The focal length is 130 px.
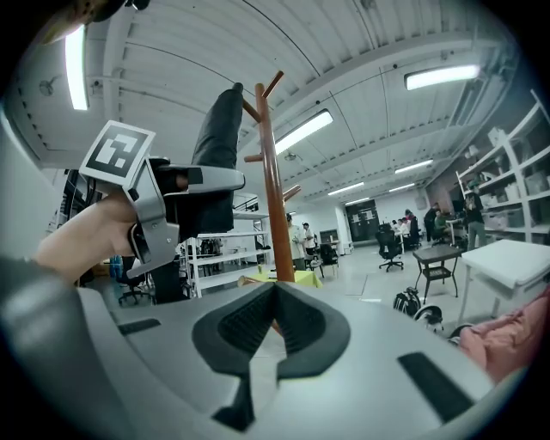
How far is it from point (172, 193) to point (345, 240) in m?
5.731

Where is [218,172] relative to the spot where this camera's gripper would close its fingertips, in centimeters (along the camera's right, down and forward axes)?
(-6.0, -10.8, 3.4)

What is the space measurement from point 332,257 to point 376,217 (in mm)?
3338

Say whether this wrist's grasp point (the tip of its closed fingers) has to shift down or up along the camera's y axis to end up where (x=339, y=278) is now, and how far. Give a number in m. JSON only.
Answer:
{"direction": "down", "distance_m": 1.334}

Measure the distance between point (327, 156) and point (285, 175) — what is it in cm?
115.6

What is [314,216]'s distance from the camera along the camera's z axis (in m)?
5.095

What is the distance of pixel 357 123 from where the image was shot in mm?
1606

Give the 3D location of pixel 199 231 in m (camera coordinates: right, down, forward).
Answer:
(-0.103, 0.017, 0.161)

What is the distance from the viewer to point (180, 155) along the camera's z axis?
1.923 meters

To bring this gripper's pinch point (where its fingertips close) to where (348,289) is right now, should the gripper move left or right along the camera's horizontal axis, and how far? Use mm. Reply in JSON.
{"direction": "right", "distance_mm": 1388}

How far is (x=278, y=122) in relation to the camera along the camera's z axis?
1.403 metres

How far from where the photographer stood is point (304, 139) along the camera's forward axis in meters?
2.014

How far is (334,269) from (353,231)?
8.306ft

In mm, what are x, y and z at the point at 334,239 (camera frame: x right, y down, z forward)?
(2272, 775, 4730)

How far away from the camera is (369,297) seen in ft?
5.300

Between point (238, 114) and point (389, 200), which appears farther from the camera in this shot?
point (389, 200)

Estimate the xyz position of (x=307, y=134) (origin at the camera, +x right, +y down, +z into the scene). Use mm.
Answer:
(397, -1080, 1452)

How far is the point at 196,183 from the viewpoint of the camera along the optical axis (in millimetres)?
123

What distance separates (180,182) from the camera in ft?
0.391

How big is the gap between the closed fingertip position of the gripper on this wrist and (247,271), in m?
2.402

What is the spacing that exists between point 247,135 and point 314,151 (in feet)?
4.499

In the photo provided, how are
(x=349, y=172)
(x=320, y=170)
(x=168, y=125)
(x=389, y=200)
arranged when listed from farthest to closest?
(x=389, y=200) → (x=349, y=172) → (x=320, y=170) → (x=168, y=125)

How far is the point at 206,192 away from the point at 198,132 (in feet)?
7.183

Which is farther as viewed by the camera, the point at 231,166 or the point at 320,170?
the point at 320,170

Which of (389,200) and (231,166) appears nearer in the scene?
(231,166)

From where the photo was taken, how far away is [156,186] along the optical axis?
9.2cm

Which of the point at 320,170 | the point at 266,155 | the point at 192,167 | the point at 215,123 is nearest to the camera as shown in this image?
the point at 192,167
